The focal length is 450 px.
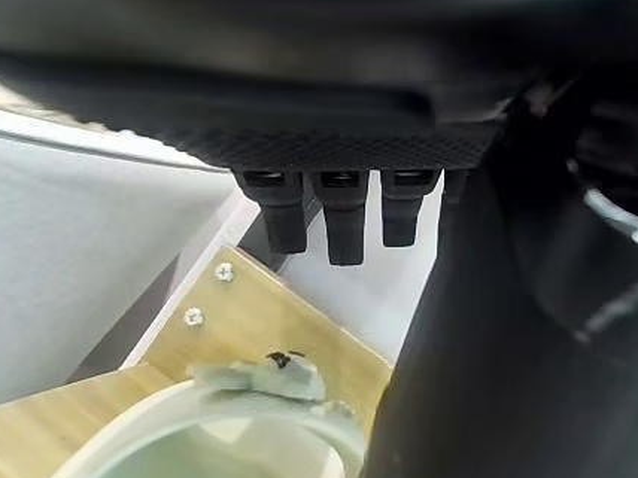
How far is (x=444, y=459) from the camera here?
6.8 centimetres

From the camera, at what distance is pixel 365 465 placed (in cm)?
9.3

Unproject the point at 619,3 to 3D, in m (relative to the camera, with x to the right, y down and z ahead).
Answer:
(0.030, -0.023, 0.041)

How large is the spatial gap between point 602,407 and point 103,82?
7.2 centimetres

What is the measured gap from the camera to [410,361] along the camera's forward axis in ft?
0.247

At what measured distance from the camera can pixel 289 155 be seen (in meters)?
0.084

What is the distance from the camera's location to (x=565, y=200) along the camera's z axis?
4.8cm

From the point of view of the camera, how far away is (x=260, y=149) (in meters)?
0.080

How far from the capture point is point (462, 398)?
0.063 m

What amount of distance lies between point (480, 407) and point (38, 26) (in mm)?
70

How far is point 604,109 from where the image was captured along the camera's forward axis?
0.050 m

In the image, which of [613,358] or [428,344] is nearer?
[613,358]

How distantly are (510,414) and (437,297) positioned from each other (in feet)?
0.061

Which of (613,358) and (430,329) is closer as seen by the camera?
(613,358)

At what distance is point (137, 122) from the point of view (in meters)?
0.067

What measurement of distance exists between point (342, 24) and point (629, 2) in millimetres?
29

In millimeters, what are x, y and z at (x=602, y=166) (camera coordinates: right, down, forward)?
(35, -9, 52)

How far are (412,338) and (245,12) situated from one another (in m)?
0.055

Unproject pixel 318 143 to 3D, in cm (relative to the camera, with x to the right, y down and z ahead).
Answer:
(0.0, -1.6, 7.7)
